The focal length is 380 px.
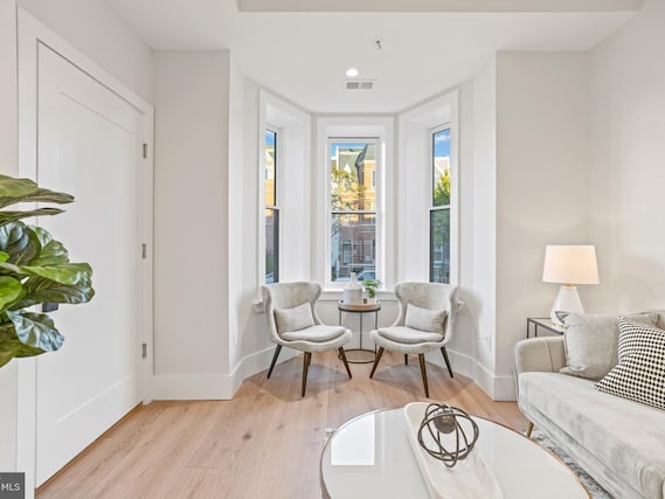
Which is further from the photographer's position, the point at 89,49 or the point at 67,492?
the point at 89,49

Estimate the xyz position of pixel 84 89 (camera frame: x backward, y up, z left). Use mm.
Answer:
(-2102, 911, 1412)

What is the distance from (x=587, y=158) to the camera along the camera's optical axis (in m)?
3.02

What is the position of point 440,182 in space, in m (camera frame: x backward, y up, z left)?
(-4.10, 0.71, -1.15)

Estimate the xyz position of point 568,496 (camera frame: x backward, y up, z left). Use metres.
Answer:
(-1.22, -0.77, -0.74)

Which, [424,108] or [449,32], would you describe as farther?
[424,108]

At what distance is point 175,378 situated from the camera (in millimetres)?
2859

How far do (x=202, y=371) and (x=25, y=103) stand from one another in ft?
6.72

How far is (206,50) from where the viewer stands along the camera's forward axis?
286 cm

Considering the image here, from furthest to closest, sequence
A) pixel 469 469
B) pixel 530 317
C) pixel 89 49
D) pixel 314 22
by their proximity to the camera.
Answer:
pixel 530 317, pixel 314 22, pixel 89 49, pixel 469 469

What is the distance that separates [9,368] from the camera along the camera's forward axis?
1536 mm

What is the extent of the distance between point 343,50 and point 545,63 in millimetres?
1584

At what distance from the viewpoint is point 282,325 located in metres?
3.28

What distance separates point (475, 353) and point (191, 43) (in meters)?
3.40

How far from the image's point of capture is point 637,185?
2.60 meters

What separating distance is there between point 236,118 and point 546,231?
2.62 meters

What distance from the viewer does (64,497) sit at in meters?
1.76

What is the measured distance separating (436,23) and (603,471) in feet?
8.68

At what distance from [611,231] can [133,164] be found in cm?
349

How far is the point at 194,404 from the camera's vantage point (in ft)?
9.14

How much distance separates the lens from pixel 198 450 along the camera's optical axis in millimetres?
2181

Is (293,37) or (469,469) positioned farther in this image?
(293,37)

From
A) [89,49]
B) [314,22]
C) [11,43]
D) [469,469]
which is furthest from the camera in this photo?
[314,22]
